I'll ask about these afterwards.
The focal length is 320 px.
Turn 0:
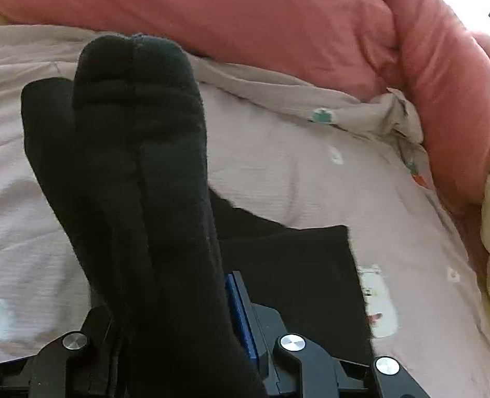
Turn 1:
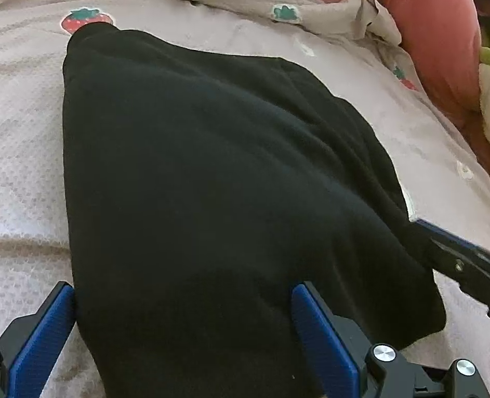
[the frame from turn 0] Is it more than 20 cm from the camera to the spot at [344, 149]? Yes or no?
Yes.
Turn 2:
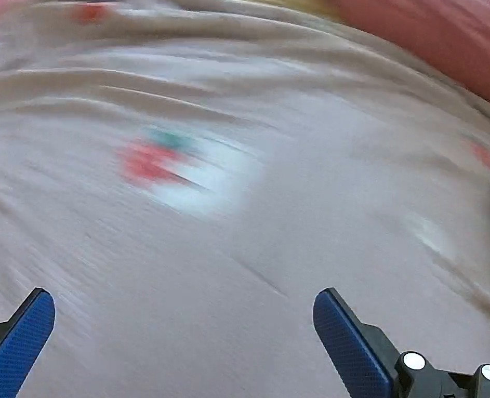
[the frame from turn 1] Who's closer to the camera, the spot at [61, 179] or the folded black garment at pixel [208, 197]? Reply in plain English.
Between the spot at [61, 179] and the folded black garment at pixel [208, 197], the one closer to the camera is the folded black garment at pixel [208, 197].
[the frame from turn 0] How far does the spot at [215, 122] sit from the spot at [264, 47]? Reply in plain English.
A straight line from the spot at [264, 47] to the spot at [215, 122] would be 13 cm long.
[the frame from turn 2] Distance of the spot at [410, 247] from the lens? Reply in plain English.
Relative to the camera, the spot at [410, 247] sits at a depth of 22 cm.
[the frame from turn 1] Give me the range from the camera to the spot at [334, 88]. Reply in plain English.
The estimated depth of the spot at [334, 88] from the camera is 35 cm.
